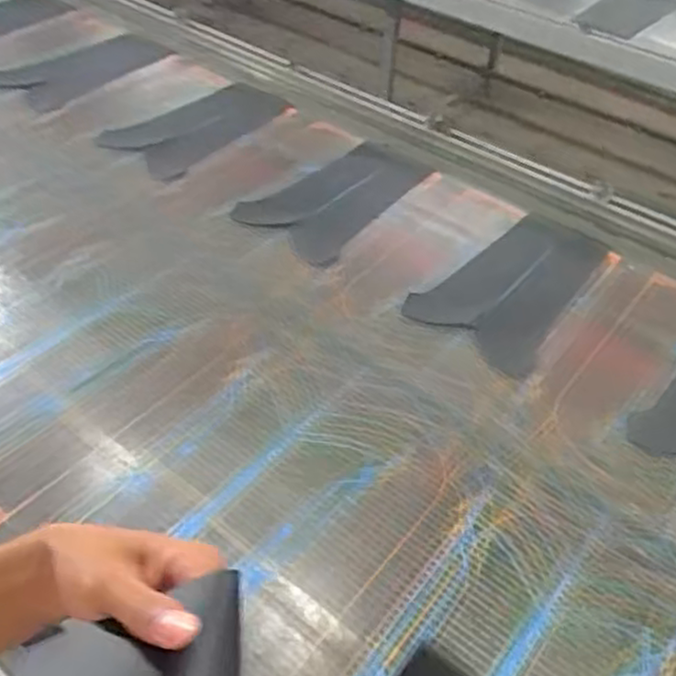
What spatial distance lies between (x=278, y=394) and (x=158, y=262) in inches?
13.67

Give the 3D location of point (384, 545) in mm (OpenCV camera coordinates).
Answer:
(57, 251, 884)

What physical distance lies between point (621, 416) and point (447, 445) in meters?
0.260

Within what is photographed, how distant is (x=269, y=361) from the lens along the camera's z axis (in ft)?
3.522

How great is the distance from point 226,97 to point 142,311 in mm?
689

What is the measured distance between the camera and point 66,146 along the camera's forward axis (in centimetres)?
151.9

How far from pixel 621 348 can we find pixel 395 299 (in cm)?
36.0

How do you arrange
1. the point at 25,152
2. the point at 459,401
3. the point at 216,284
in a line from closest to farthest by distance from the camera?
the point at 459,401 < the point at 216,284 < the point at 25,152

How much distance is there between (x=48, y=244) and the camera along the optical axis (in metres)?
1.237

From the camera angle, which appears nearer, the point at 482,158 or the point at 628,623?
the point at 628,623

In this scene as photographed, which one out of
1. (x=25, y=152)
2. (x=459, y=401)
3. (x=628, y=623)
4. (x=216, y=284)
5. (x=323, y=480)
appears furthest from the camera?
(x=25, y=152)

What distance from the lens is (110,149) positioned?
1.524 m

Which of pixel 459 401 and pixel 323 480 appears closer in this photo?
pixel 323 480

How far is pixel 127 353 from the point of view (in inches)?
42.45

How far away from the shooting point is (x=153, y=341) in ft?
3.600

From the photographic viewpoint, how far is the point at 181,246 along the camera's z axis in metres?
1.269

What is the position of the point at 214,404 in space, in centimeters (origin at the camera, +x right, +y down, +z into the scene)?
(-17.3, 9.2, 102.0)

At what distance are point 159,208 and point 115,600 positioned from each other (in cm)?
113.8

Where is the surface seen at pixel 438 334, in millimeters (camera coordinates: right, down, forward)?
(155, -6, 1122)

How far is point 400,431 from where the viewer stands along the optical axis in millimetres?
1000

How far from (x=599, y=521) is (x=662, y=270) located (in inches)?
22.30

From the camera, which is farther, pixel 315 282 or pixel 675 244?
pixel 675 244

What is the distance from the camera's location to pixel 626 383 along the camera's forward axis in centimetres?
108.0
